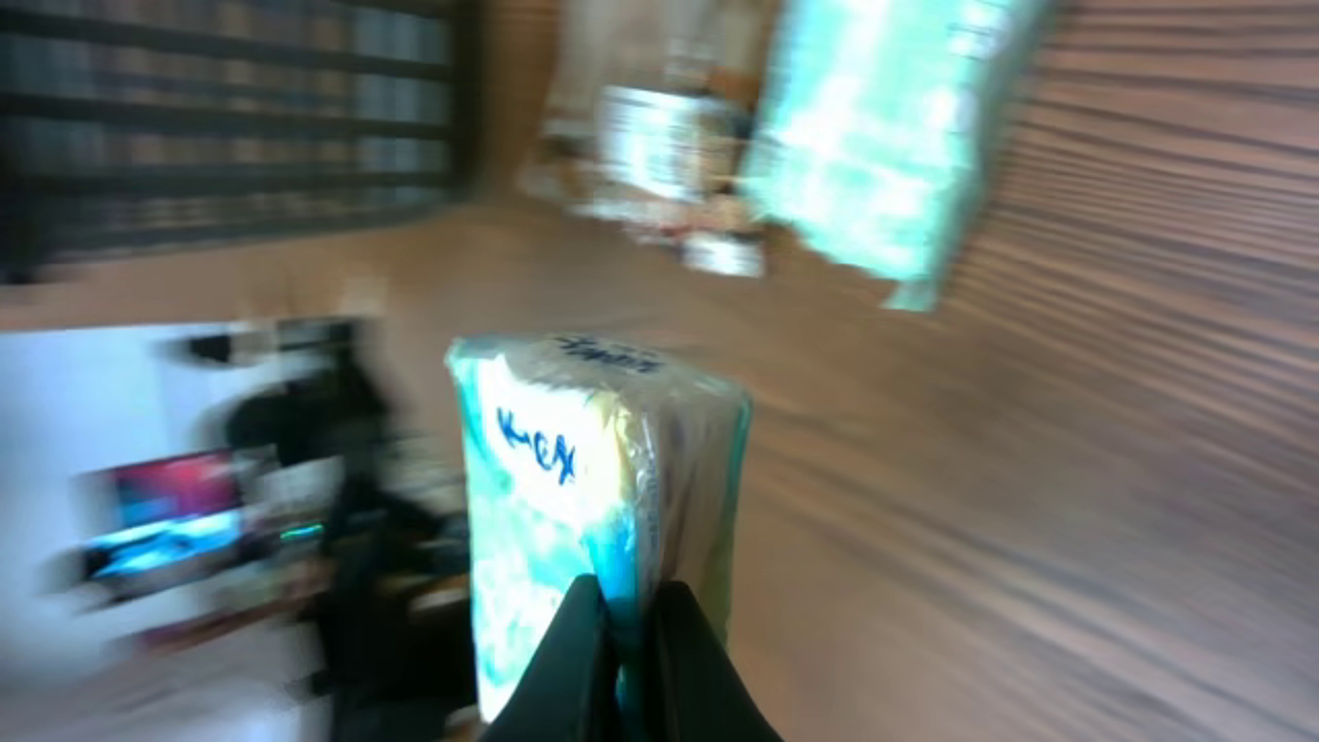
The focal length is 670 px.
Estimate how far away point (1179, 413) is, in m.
0.160
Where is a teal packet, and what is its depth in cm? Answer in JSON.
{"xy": [895, 73], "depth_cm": 18.3}
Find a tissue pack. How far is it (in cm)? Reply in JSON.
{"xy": [602, 425], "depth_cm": 8.1}
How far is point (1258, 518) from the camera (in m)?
0.150
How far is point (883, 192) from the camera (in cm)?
19.2
